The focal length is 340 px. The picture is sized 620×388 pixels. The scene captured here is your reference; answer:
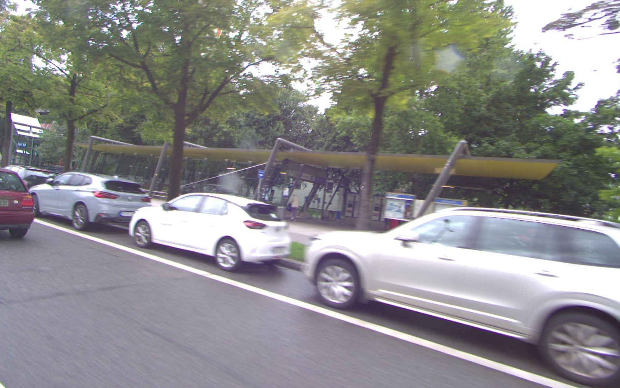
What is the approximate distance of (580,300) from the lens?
3741 millimetres

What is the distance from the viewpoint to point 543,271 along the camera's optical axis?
397cm

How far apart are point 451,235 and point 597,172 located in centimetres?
2121

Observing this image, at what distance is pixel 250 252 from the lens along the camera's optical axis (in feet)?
21.4

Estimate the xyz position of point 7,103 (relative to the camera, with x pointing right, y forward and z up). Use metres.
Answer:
(-17.33, 19.30, 4.97)

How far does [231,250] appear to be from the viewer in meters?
6.65

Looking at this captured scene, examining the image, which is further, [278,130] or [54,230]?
[278,130]

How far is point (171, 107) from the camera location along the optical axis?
11.6 m

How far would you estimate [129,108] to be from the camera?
604 inches

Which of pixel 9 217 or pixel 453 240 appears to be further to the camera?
pixel 9 217

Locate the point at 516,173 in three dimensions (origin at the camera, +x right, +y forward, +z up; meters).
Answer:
(9.29, 15.61, 0.90)

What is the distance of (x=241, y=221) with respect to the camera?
22.0 ft

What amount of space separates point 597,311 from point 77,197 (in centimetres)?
1087

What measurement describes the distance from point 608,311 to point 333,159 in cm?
1534

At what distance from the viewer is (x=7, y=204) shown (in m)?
6.02

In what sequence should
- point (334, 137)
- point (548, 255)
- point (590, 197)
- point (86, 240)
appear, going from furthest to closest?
point (334, 137) > point (590, 197) > point (86, 240) > point (548, 255)

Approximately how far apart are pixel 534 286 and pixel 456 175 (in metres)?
18.8

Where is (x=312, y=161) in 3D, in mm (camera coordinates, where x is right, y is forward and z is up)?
(135, 20294, 1832)

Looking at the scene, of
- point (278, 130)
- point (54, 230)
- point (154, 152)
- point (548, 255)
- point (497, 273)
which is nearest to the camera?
point (497, 273)

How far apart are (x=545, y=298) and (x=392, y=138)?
1884 centimetres

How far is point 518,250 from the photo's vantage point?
4.20m

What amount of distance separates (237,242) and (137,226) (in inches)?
115
